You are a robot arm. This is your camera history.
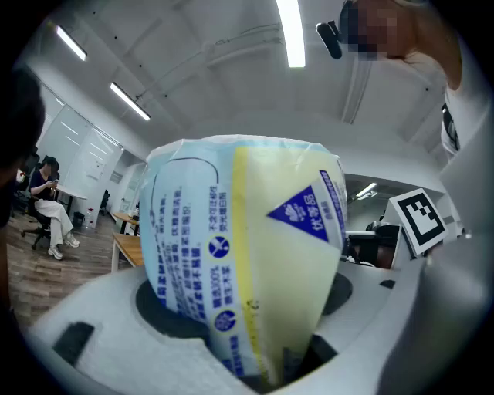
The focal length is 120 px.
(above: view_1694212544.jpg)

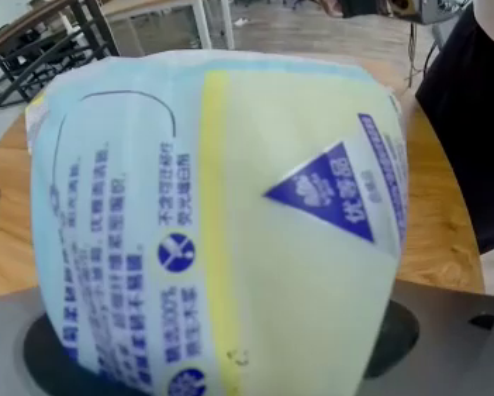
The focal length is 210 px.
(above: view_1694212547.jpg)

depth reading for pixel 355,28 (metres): 2.00
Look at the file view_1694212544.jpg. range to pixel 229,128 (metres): 2.51
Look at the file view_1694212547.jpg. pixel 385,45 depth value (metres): 1.77
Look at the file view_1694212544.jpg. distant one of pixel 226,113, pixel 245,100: pixel 226,113
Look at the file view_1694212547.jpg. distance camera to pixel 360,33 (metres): 1.93
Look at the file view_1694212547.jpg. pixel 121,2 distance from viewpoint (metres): 1.17
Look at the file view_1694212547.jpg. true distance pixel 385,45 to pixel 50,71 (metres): 4.56
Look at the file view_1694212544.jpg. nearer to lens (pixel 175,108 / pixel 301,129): pixel 301,129
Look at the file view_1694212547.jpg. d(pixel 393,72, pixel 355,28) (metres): 2.67
